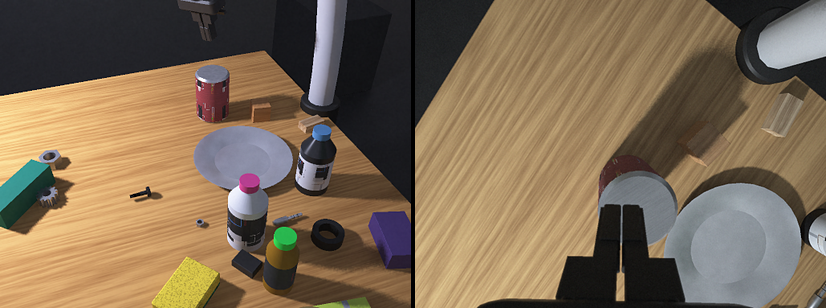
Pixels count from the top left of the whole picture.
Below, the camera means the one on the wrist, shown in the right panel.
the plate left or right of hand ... Right
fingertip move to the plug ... Right 0.29 meters, then down 0.24 meters, then forward 0.14 meters
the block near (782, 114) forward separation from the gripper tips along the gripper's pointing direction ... 0.19 meters
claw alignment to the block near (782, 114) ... Right 0.21 meters, then up 0.03 meters
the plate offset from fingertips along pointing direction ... 0.16 meters
